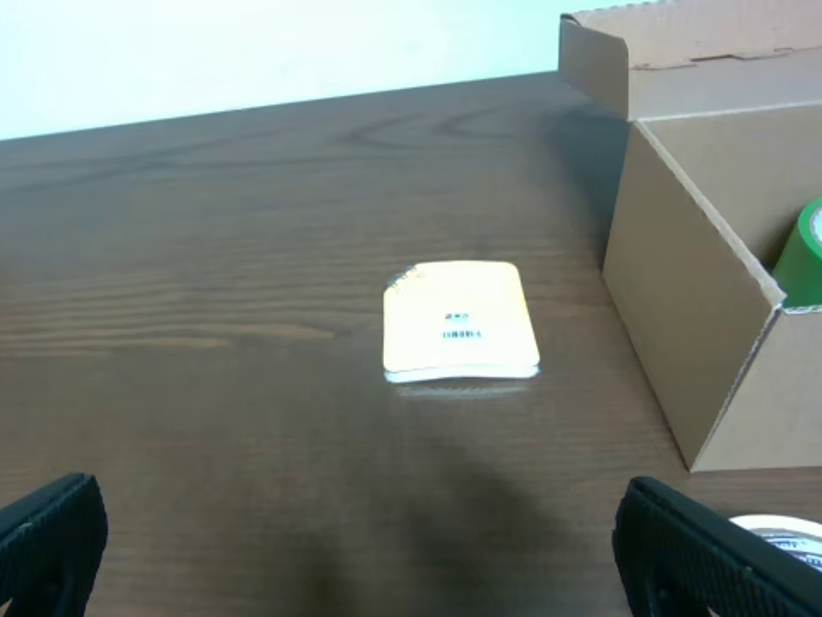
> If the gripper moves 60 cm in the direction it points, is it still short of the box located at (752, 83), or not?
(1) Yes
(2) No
(2)
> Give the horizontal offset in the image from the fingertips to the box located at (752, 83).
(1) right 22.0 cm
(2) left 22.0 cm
(1)
